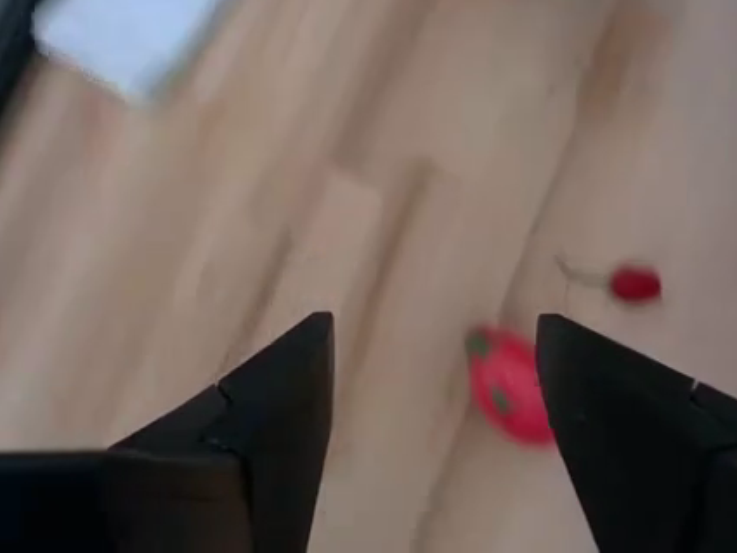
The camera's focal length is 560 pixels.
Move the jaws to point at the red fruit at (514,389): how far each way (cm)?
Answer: Right 5.5 cm / down 11.1 cm.
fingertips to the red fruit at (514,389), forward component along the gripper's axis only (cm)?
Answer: Approximately 14.9 cm.
